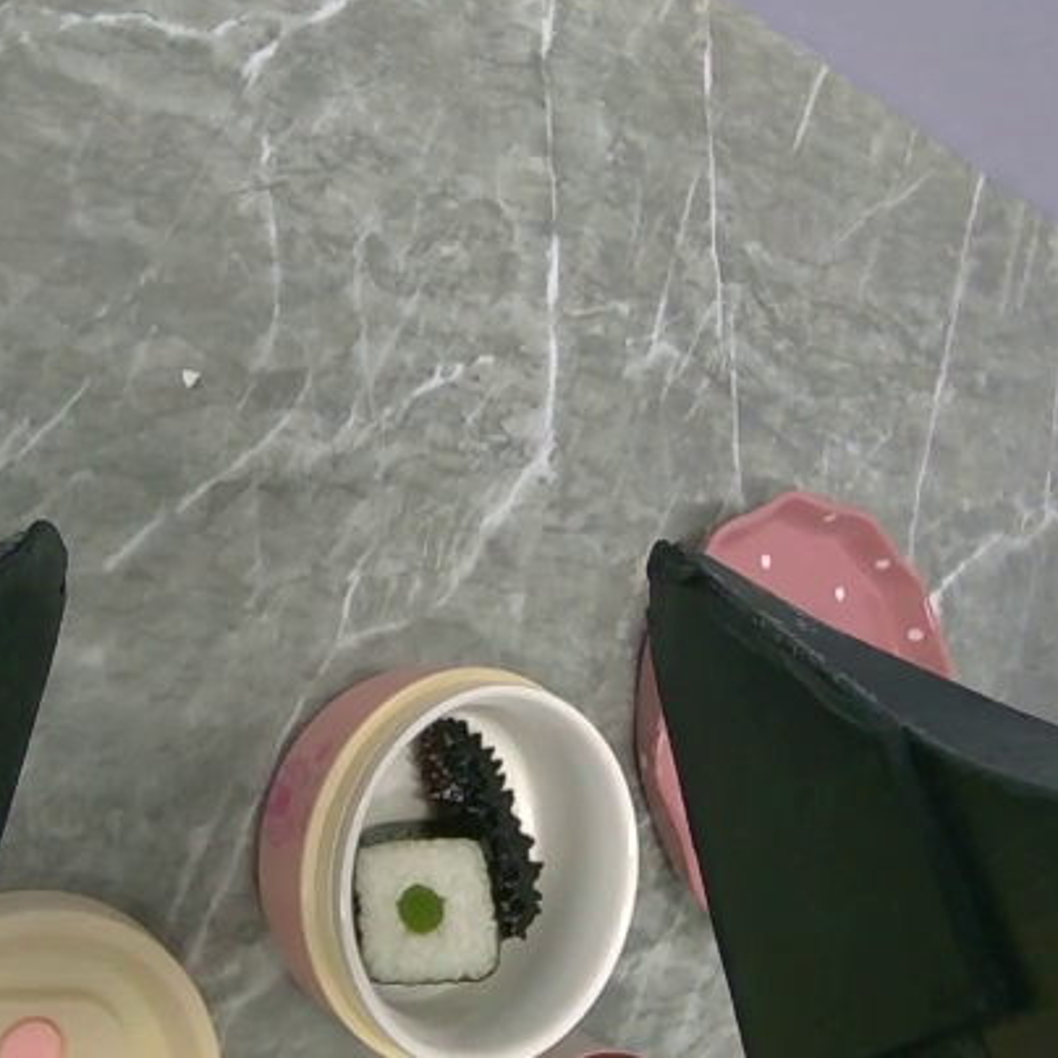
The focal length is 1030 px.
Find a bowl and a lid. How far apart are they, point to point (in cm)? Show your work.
Bowl: at (346, 781), depth ≈ 29.0 cm
Lid: at (66, 978), depth ≈ 27.1 cm
Difference across the image ≈ 8.7 cm
Depth difference = 29.0 - 27.1 = 1.9 cm
Distance = sqrt(difference across the image^2 + depth difference^2) = sqrt(8.7^2 + 1.9^2) = 8.9 cm
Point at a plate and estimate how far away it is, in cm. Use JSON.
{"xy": [810, 548], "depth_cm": 46.6}
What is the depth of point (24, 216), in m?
0.312
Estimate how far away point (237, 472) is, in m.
0.337
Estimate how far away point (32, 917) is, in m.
0.268
